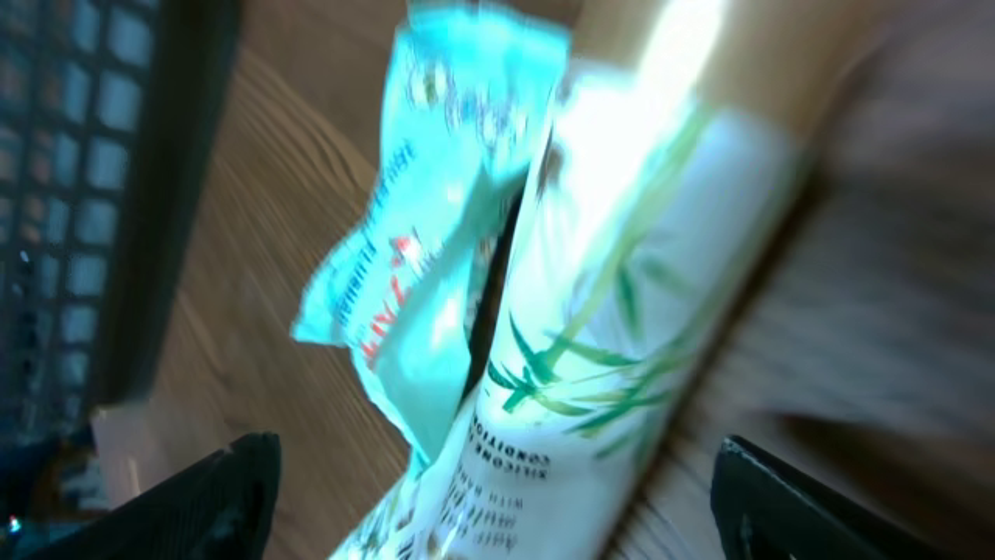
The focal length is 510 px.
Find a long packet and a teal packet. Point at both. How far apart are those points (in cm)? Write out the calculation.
Long packet: pixel (661, 189), depth ≈ 8.4 cm
Teal packet: pixel (478, 59), depth ≈ 13.1 cm
Difference across the image ≈ 5.3 cm
Depth difference = 13.1 - 8.4 = 4.7 cm
Total distance = √(difference across the image² + depth difference²) = √(5.3² + 4.7²) = 7.1 cm
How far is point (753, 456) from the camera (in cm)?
8.1
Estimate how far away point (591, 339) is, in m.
0.093
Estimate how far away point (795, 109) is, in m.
0.081
